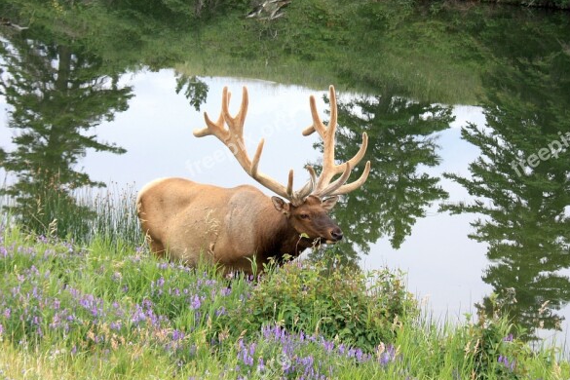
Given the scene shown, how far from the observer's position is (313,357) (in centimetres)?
1146

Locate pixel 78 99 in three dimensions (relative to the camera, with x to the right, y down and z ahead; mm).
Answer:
(-4361, -1903, 34711)

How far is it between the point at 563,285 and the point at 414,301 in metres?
7.90

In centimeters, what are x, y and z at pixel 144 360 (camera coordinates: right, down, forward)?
(-91, 110, 1063)

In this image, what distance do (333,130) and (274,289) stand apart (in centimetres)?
474

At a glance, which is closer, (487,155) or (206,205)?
(206,205)

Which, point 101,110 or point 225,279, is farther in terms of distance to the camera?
point 101,110

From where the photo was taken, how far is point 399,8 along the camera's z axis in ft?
245

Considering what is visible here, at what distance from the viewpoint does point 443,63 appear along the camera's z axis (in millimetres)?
50976

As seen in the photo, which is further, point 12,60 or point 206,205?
point 12,60

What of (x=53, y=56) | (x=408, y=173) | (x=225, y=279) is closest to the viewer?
(x=225, y=279)

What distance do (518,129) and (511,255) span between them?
47.3 feet

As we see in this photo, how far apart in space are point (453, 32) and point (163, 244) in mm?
44951

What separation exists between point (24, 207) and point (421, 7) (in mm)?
55546

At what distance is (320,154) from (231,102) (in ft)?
22.2

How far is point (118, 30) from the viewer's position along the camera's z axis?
5405cm

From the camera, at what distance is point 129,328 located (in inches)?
453

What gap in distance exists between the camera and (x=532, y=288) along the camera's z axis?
68.8ft

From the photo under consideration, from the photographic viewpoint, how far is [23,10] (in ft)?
188

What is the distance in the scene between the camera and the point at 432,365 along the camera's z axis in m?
11.9

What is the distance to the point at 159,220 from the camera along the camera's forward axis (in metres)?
18.6

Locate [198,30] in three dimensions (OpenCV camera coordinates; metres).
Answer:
(-2.99, -5.49, 56.73)

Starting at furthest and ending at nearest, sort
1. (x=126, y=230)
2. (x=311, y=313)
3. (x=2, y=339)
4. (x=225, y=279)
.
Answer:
(x=126, y=230) → (x=225, y=279) → (x=311, y=313) → (x=2, y=339)
